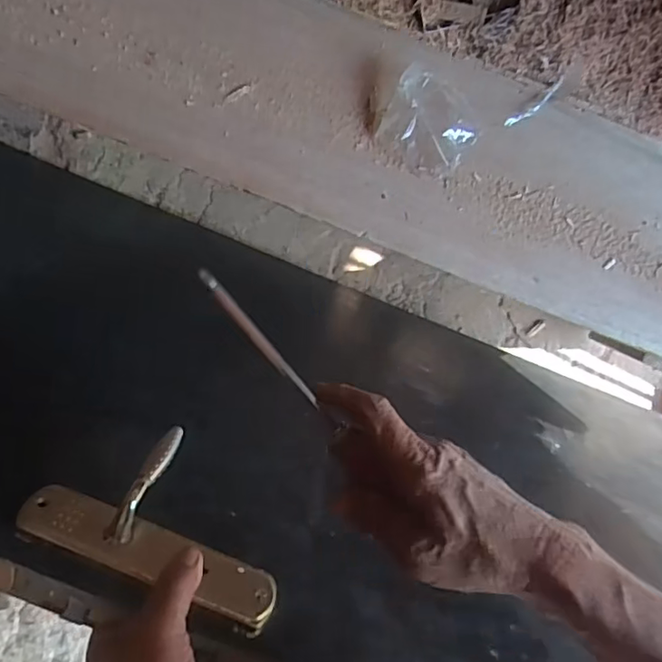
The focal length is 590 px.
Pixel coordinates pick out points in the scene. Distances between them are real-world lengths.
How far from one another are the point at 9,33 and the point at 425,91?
0.951ft

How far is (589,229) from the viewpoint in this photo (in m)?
0.42

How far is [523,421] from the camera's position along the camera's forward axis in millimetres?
872

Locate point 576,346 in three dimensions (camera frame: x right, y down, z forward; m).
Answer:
(0.471, 0.029, 1.133)

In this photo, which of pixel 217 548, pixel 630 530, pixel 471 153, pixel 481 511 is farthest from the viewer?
pixel 630 530

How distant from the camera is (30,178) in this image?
1.07 meters

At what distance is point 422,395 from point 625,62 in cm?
70.8

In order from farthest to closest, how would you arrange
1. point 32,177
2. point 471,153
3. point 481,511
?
1. point 32,177
2. point 471,153
3. point 481,511

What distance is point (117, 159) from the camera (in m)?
1.07

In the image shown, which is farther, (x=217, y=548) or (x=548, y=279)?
(x=217, y=548)

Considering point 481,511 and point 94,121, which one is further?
point 94,121

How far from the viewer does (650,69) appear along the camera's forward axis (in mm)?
1022

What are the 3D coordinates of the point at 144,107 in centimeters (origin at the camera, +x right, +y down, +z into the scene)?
(-13.1, -15.7, 41.2)

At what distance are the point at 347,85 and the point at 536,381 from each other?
770mm

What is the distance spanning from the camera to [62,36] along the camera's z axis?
40.6 cm

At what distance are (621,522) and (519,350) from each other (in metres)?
0.47

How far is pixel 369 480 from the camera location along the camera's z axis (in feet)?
1.17

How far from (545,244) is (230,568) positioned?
0.34 metres

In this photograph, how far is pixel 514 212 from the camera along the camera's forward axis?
1.376ft

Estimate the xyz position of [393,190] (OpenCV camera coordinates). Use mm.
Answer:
(44, -100, 419)

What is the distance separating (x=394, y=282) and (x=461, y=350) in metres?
0.18

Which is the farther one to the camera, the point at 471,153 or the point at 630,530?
the point at 630,530

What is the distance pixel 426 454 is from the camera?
13.38 inches
